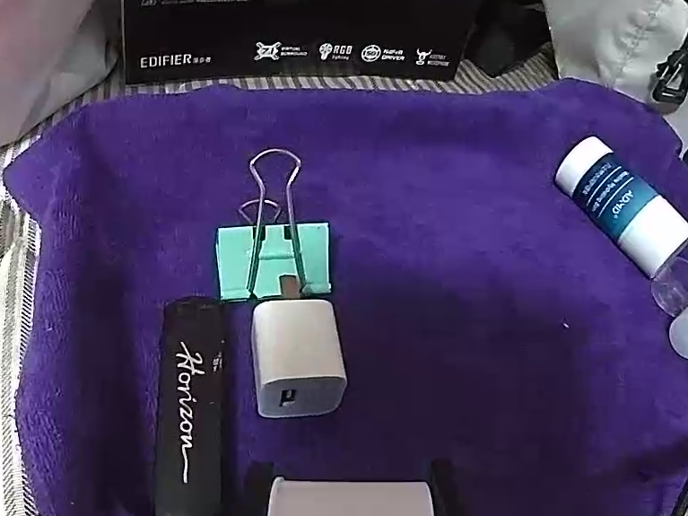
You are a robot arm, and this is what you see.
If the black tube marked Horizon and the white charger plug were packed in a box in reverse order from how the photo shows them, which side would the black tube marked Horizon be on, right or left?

right

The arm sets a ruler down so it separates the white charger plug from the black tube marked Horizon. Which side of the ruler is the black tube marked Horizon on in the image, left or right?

left

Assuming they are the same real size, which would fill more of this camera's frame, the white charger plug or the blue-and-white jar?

the white charger plug

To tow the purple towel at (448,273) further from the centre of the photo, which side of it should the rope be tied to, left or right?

right

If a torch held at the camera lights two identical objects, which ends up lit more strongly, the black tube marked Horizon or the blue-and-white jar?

the black tube marked Horizon

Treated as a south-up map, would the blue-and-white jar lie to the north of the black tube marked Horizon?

no

